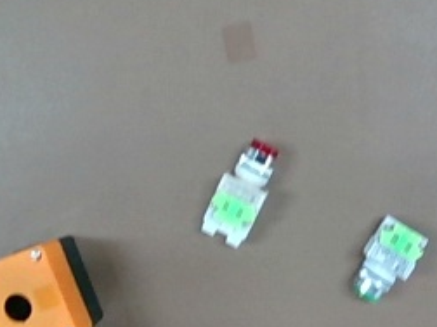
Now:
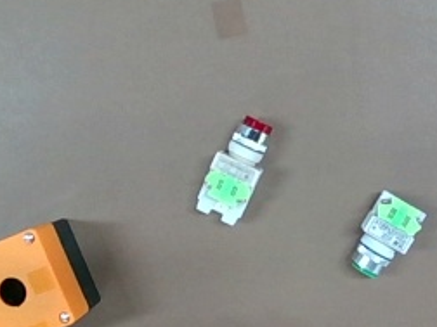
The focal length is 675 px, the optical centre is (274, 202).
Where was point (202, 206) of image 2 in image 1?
[207, 227]
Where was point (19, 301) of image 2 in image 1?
[25, 317]
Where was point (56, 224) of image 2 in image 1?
[62, 241]
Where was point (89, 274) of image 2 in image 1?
[93, 291]
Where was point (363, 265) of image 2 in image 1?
[364, 289]
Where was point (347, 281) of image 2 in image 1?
[348, 304]
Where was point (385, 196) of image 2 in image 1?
[388, 222]
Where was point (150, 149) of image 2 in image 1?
[157, 169]
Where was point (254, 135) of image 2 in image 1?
[260, 158]
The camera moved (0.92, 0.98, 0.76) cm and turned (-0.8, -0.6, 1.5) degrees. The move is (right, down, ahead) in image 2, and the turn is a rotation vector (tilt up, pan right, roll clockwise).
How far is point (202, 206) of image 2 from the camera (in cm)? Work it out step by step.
In image 1: (207, 227)
Lens distortion: small
Corrected for the turn = (207, 227) rotated by (0.8, 0.6, -1.5) degrees = (215, 219)
Parallax in x = 215 - 202 = 13 px
Pixels from centre = 215 - 274 = -59 px
Depth = (focal length * move right - pixels from centre * move ahead) / parallax = (675 * 0.92 - (-59) * 0.76) / 13 = (621 - (-44.84)) / 13 = 665.84 / 13 = 51.2 cm
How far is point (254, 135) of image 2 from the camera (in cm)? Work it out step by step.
In image 1: (260, 158)
Lens distortion: small
Corrected for the turn = (260, 158) rotated by (0.8, 0.6, -1.5) degrees = (266, 149)
Parallax in y = 149 - 135 = 14 px
Pixels from centre = 149 - 202 = -53 px
Depth = (focal length * move down - pixels from centre * move ahead) / parallax = (675 * 0.98 - (-53) * 0.76) / 14 = (661.5 - (-40.28)) / 14 = 701.78 / 14 = 50.1 cm
